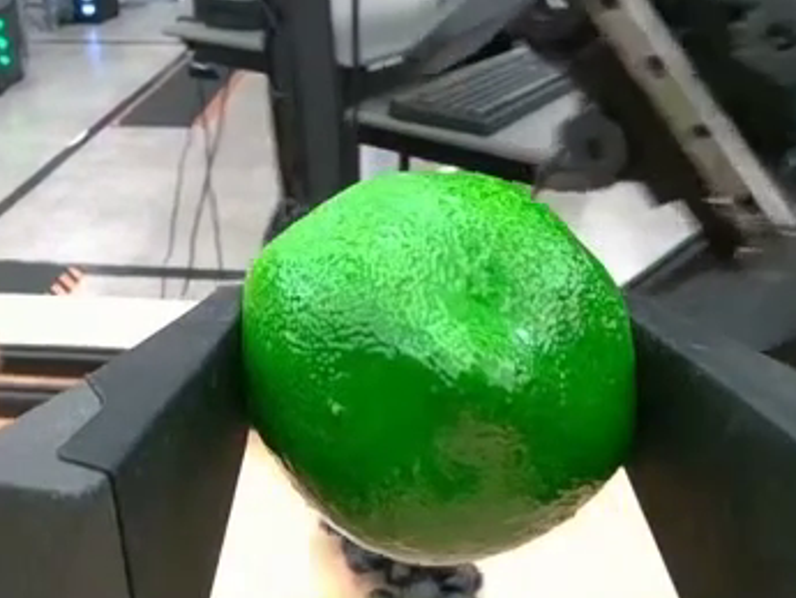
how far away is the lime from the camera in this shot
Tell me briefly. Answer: Around 76 mm.
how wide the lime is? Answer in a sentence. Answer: I'd put it at 43 mm.
